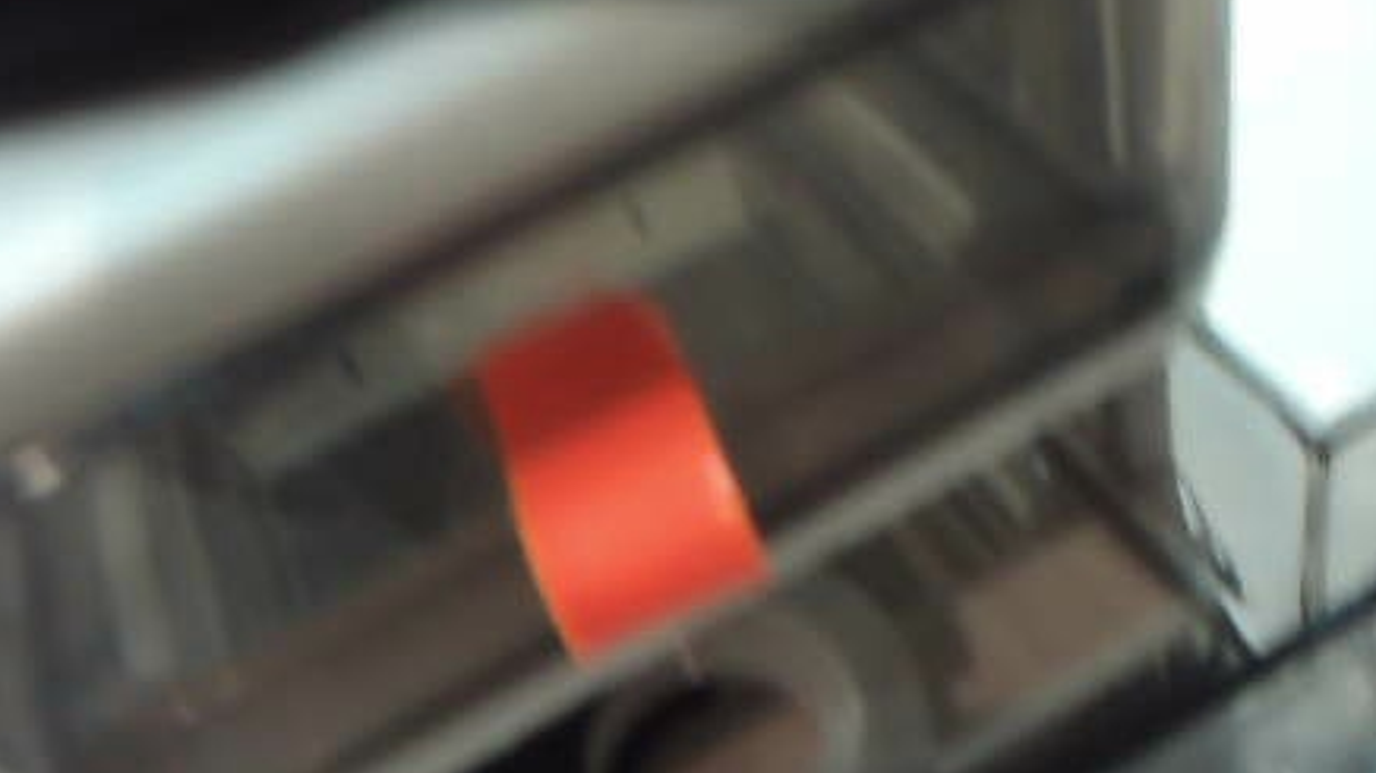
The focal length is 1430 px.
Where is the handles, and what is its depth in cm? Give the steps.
Position in the image: (613, 468)
Opposite edges: (546, 322), (674, 617)
Span in the image = sqrt((674 - 546)**2 + (617 - 322)**2) = 322 px
Physical span ~ 2.5 cm
Depth = focal length * physical span / span in the image = 1430 * 2.5 / 322 = 11.1 cm
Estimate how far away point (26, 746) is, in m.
0.108
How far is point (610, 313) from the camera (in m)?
0.112
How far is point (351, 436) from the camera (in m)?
0.110
